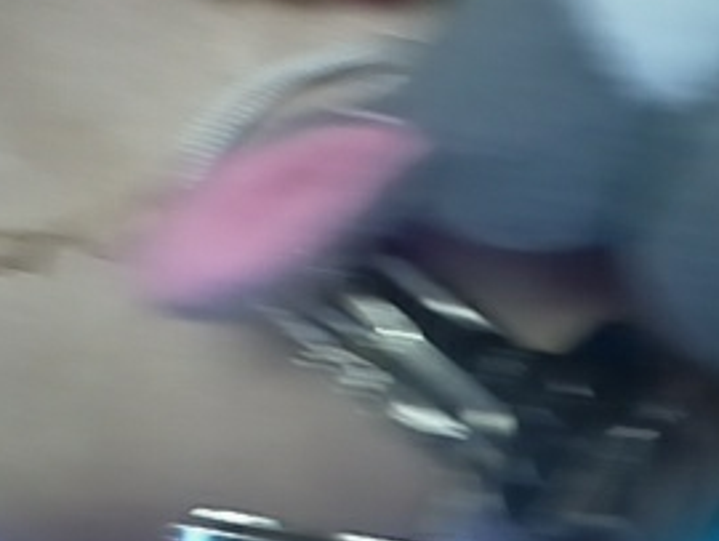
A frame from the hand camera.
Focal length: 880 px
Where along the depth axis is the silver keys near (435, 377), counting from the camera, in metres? 0.107 metres
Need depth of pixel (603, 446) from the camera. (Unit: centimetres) 10.6 centimetres
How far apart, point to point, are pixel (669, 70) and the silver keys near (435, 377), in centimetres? 5.3 centimetres
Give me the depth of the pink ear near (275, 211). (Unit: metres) 0.071 metres
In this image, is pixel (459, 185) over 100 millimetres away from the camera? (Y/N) N
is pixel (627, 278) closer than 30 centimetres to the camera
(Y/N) Y
